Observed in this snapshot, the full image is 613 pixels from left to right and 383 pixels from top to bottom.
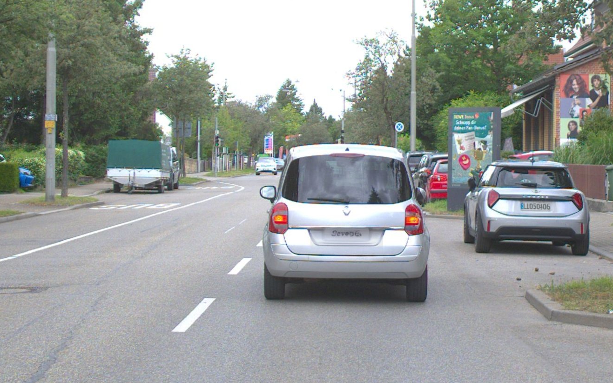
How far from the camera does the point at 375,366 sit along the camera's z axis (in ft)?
38.2

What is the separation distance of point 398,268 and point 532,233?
29.8ft

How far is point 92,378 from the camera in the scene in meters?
10.9

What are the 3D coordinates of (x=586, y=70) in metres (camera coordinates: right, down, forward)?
(11.15, -4.81, 63.19)

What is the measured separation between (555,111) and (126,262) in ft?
158

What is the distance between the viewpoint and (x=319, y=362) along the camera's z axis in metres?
11.8

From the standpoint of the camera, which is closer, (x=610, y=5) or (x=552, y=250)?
(x=610, y=5)

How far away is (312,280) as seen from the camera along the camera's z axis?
15114 millimetres

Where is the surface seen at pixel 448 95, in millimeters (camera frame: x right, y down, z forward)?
(7094, -4758, 79605)

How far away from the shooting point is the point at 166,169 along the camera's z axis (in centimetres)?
6358

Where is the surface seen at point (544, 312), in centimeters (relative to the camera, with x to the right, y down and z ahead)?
(232, 117, 1548)

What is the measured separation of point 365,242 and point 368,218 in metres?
0.23

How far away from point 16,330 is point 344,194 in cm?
335

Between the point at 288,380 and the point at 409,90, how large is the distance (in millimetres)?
68695

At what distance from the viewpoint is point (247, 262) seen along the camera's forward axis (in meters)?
21.8

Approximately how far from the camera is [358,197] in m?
15.2

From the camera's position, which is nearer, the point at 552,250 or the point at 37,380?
the point at 37,380

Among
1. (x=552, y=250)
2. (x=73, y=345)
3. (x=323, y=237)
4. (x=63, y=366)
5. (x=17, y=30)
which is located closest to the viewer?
(x=63, y=366)

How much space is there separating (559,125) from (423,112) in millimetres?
14127

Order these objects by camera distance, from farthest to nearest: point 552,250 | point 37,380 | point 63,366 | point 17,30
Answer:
point 17,30 > point 552,250 > point 63,366 > point 37,380

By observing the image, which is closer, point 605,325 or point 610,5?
point 605,325

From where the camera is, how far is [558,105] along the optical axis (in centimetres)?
6749

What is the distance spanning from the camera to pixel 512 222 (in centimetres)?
2386
